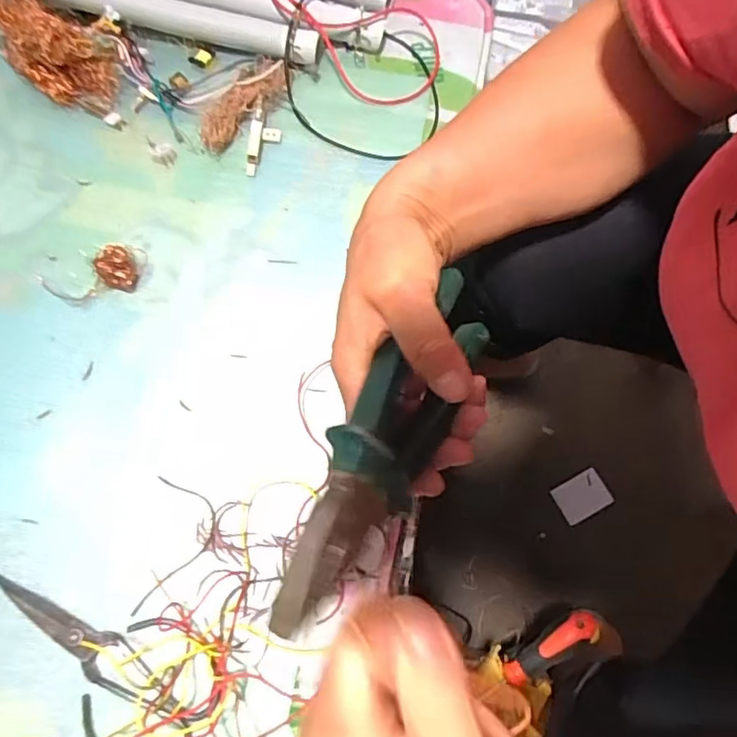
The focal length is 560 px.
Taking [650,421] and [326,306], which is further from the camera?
[650,421]

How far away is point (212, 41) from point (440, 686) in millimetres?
608

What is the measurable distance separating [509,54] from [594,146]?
574mm

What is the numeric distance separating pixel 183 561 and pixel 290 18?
20.25 inches

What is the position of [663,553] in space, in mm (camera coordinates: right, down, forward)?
(369, 231, 730)

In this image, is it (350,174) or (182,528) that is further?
(350,174)

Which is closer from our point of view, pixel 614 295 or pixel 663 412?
pixel 614 295

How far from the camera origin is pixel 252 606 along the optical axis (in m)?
0.442

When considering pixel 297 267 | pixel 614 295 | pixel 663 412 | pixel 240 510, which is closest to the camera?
pixel 614 295

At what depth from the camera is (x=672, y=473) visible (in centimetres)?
75.1

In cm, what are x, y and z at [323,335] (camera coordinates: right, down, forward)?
(-4.0, -3.0, 49.4)

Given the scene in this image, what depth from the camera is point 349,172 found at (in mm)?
538

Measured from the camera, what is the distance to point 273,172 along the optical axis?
0.541 m

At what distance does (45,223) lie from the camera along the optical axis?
522mm

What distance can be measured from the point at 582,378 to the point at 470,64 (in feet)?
1.378

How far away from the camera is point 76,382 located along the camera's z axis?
48.1 cm

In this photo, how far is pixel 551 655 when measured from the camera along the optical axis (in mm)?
556

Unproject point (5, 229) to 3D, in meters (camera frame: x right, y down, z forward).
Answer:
(-0.346, -0.132, 0.516)

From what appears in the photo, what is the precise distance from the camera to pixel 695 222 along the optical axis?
0.846 ft

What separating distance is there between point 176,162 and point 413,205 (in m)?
0.350

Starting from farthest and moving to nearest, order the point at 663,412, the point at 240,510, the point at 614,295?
the point at 663,412 > the point at 240,510 > the point at 614,295

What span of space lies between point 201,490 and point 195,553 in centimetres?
4.9

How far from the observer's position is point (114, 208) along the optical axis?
525mm
